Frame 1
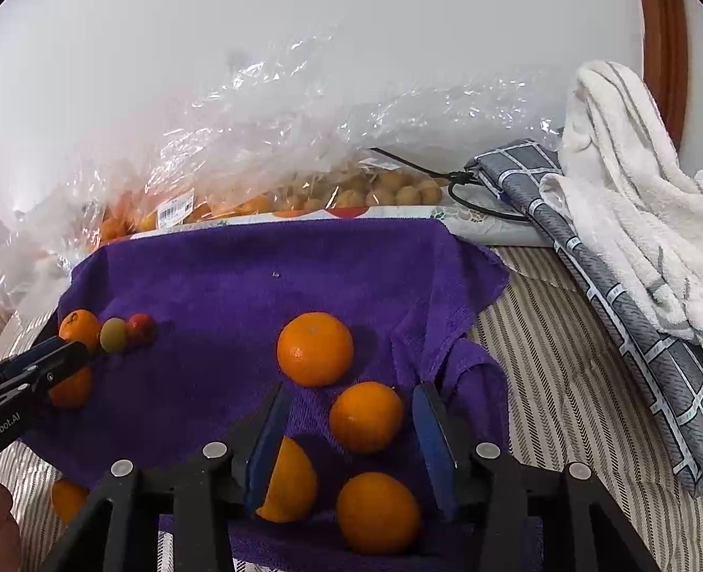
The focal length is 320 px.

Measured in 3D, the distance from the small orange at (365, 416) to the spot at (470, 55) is 32 cm.
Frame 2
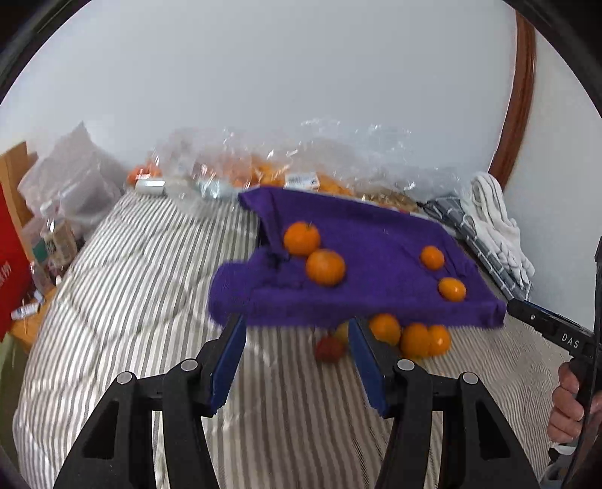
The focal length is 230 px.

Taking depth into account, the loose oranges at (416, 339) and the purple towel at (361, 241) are 17 cm apart.
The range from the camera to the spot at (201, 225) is 29 cm.
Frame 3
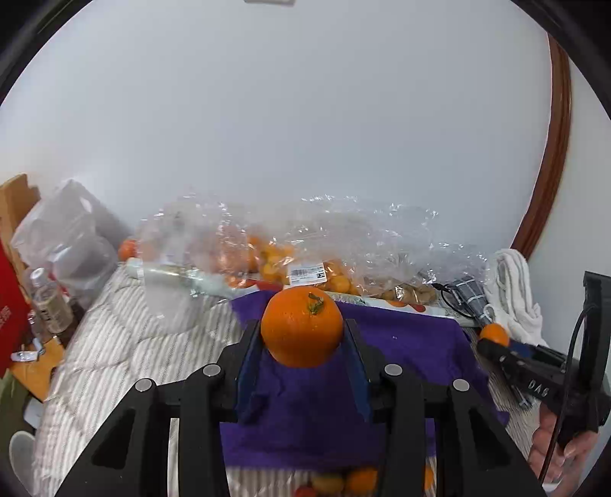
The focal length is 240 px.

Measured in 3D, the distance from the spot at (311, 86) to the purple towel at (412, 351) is 44 cm.
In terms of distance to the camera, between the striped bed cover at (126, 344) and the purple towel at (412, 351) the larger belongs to the purple towel.
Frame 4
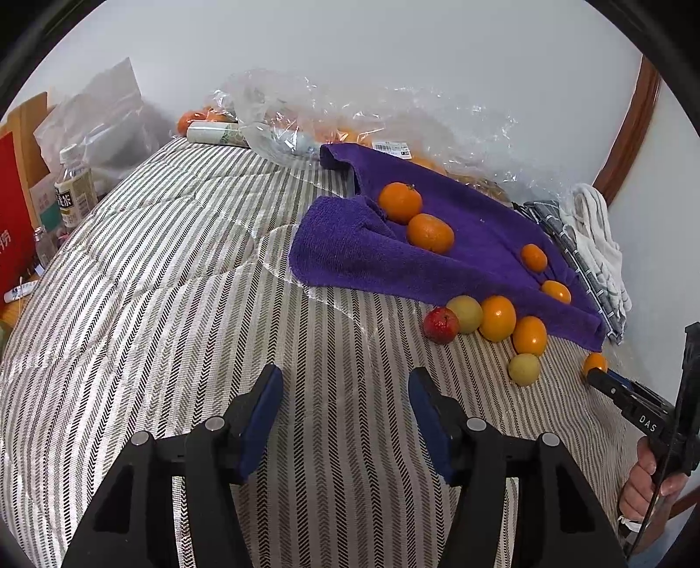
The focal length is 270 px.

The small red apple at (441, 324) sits 16 cm from the camera.
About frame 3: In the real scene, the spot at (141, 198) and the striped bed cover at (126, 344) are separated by 31 cm, point to point.
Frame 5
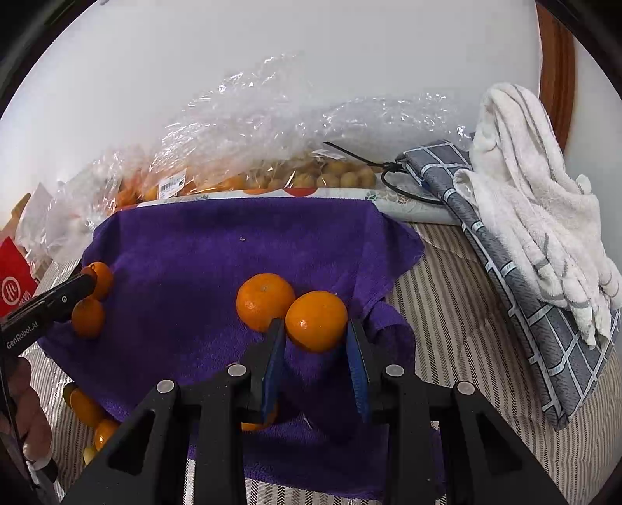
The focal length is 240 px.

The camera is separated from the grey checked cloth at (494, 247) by 15 cm.
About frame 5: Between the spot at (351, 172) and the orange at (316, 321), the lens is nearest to the orange at (316, 321).
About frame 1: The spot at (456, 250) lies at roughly 19 cm from the camera.
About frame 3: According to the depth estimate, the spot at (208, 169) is 37 cm from the camera.
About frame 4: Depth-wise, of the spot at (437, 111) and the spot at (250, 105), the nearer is the spot at (250, 105).
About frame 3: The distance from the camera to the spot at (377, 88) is 30 cm.
